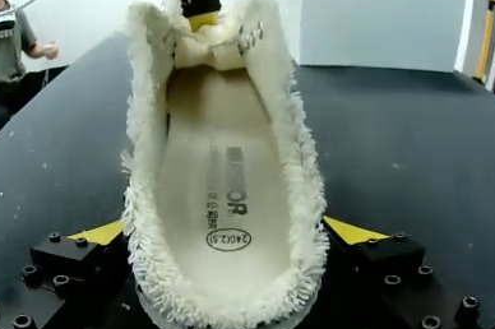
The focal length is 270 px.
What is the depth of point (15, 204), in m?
0.136
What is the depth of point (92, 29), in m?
1.324
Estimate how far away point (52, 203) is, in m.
0.141
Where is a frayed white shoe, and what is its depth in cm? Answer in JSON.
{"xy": [223, 211], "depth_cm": 11.1}
